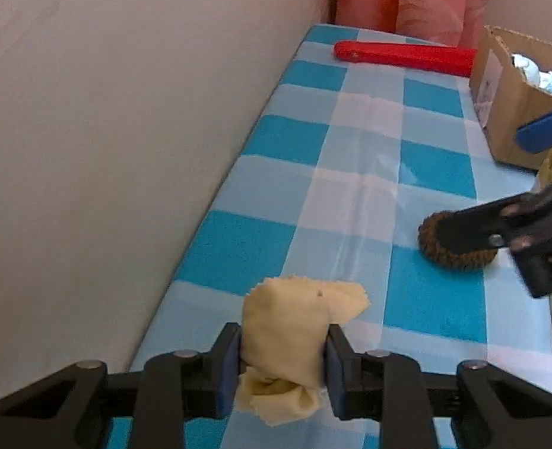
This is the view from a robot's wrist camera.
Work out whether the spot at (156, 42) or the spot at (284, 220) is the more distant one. The spot at (284, 220)
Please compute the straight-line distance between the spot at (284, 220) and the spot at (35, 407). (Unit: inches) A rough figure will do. 8 inches
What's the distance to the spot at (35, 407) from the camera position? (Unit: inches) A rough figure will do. 3 inches
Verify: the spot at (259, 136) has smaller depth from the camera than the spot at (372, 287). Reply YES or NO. NO
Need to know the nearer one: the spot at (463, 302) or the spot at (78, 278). The spot at (78, 278)
